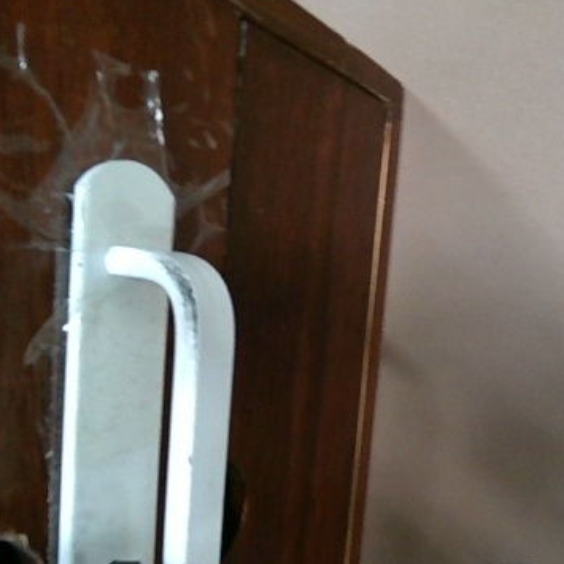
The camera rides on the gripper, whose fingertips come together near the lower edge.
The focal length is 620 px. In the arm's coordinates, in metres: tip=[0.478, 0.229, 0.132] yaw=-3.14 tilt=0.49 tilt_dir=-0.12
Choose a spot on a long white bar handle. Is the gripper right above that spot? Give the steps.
Long white bar handle: pixel (177, 464)
Spot straight below the gripper: (480, 426)
Gap right in the picture ≈ -0.017 m
Gap up in the picture ≈ 0.028 m (measured parallel to the ground, though from here the point appears below the landing spot)
Picture right, in the arm's axes = (cos(yaw), sin(yaw)) = (cos(-3.14), sin(-3.14)) = (-1.000, -0.002)
Picture up, in the arm's axes = (-sin(yaw), cos(yaw)) = (0.002, -1.000)
Move = gap right · picture right + gap up · picture up = -0.017 · (-1.000, -0.002) + 0.028 · (0.002, -1.000) = (0.017, -0.028) m
New position = tip + move = (0.478, 0.229) + (0.017, -0.028) = (0.495, 0.201) m
Length of the move = √(0.017² + (-0.028)²) = 0.033 m
Lined up (within 0.02 m)? 0.033 ≥ 0.02, so no
